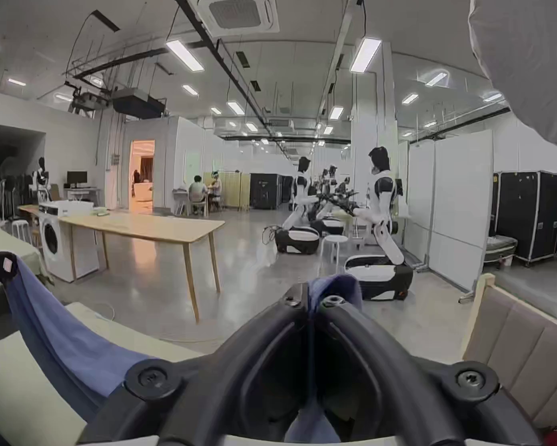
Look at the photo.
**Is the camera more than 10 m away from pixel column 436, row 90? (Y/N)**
N

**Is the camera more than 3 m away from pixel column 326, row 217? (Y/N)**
Y

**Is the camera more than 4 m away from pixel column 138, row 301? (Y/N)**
N

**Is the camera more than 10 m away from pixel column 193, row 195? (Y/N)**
N

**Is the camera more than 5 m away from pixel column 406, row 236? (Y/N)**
N

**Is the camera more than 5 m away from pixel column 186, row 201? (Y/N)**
Y

